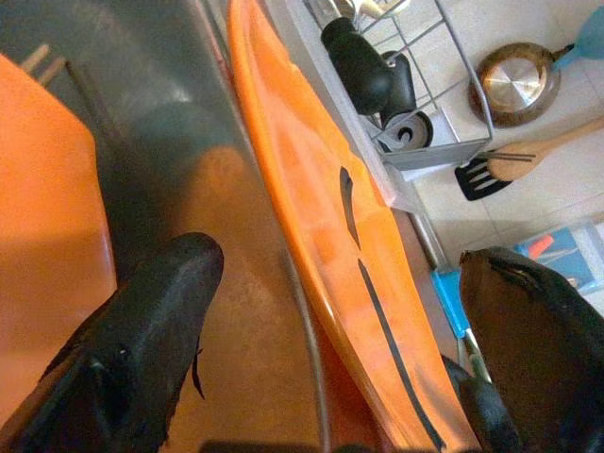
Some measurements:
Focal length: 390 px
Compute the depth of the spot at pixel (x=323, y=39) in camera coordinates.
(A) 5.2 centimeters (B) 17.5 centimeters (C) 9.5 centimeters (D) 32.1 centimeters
D
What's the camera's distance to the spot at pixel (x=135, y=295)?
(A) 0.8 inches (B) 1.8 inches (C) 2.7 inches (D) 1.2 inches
C
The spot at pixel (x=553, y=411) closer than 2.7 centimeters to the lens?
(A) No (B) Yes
A
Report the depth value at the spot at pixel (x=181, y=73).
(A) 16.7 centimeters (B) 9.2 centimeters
A
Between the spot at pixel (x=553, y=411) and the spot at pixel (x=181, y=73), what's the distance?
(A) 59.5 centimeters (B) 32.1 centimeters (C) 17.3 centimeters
C
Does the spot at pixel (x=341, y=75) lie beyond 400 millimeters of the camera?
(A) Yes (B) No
B
